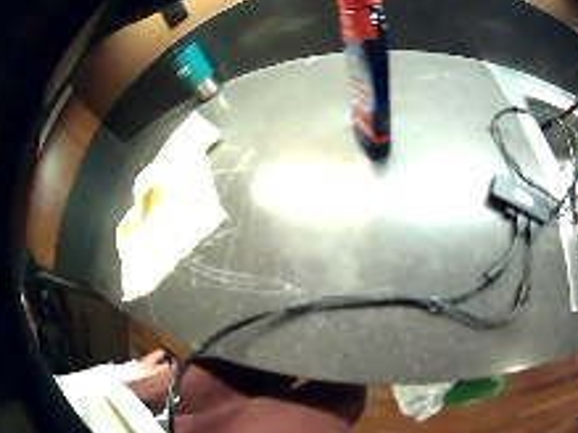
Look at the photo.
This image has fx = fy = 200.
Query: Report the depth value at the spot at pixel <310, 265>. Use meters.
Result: Roughly 0.230 meters
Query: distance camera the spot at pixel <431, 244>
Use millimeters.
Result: Roughly 180 millimeters
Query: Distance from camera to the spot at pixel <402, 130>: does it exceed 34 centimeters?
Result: No
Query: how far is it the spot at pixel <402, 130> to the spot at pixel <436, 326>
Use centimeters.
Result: Roughly 26.4 centimeters
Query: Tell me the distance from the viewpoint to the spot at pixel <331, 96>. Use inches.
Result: Roughly 13.4 inches
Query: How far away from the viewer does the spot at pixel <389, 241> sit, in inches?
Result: Roughly 7.9 inches
